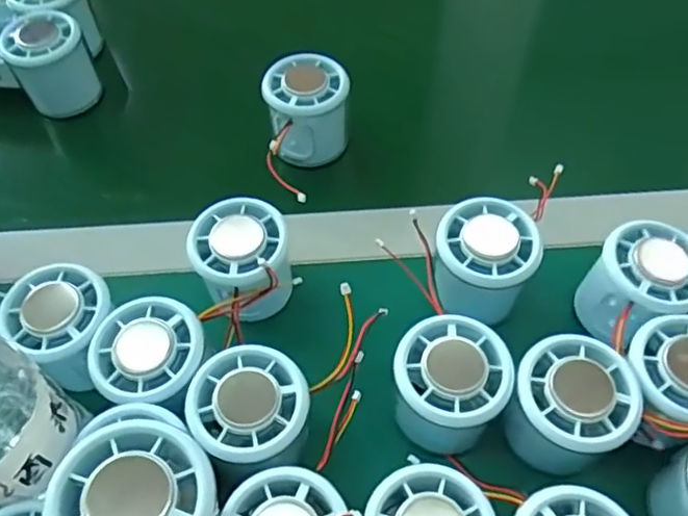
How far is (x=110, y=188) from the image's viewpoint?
1.921ft

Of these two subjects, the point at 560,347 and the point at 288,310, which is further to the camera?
the point at 288,310

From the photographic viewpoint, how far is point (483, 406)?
29.7 cm

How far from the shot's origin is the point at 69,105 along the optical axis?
1.599 feet

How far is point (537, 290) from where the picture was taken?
40.0cm

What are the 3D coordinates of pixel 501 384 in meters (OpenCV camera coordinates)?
(0.076, 0.061, 0.304)

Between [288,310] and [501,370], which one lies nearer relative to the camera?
[501,370]

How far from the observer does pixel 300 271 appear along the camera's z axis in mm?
398

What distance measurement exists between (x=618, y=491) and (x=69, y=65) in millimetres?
458

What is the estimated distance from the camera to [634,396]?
0.981 ft

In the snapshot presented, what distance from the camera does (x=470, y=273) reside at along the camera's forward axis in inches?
13.39

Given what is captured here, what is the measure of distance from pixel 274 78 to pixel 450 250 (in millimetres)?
176

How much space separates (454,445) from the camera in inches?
13.38

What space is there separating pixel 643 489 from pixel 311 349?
0.195m

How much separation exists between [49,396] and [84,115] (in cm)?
30.3

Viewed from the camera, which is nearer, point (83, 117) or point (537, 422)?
point (537, 422)

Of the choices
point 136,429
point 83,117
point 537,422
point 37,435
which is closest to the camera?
point 136,429

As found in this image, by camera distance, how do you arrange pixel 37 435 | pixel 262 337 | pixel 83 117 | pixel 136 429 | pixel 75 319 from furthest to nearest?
pixel 83 117 → pixel 262 337 → pixel 75 319 → pixel 37 435 → pixel 136 429

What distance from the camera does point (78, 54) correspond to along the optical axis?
0.469m

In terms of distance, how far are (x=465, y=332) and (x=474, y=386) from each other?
0.095 feet

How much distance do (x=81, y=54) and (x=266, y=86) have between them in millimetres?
155

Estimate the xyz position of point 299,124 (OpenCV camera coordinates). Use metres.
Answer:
(-0.030, -0.090, 0.424)

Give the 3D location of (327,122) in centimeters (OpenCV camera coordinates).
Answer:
(-1.1, -9.4, 43.6)
